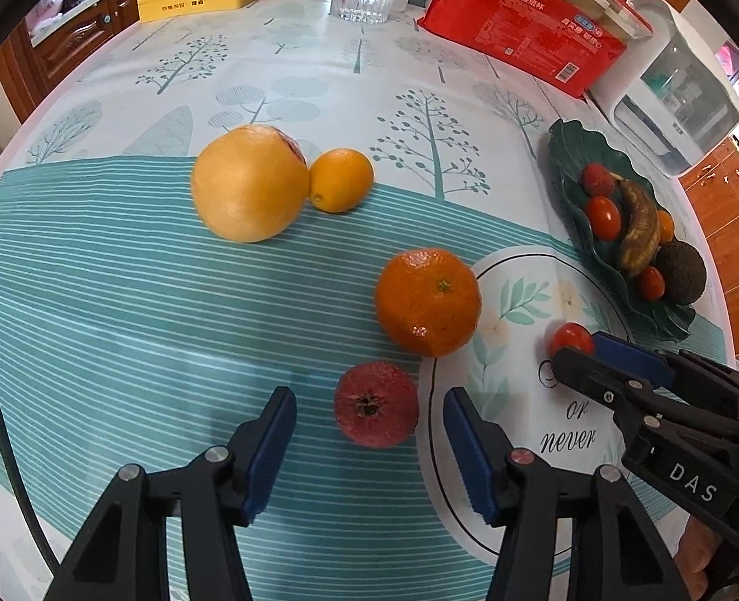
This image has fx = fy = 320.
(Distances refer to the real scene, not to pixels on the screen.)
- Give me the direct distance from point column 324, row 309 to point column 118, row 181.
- 15.8 centimeters
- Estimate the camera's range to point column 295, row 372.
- 12.9 centimeters
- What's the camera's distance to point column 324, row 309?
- 14.2 centimeters
